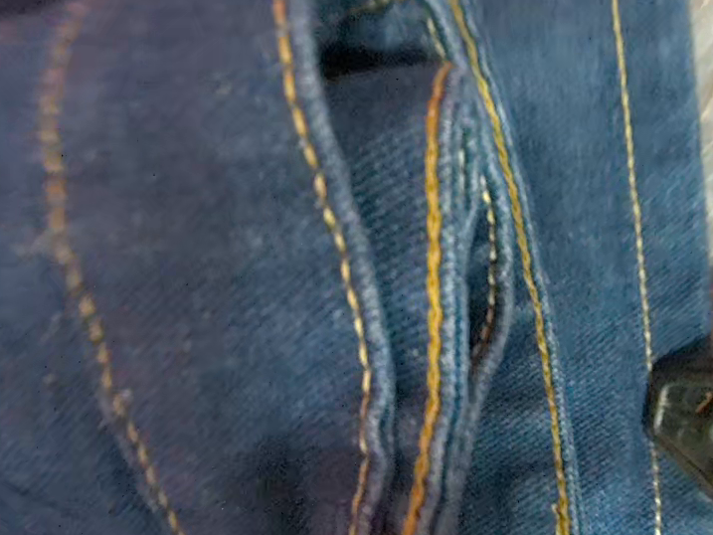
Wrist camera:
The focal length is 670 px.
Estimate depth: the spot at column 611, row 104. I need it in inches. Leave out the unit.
5.5

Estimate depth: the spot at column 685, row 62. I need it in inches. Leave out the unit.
5.7

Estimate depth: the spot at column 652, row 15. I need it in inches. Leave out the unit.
5.7

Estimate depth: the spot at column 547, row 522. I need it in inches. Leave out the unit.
5.1

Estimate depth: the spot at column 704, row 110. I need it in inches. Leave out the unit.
5.8

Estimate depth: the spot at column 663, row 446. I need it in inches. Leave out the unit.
5.3

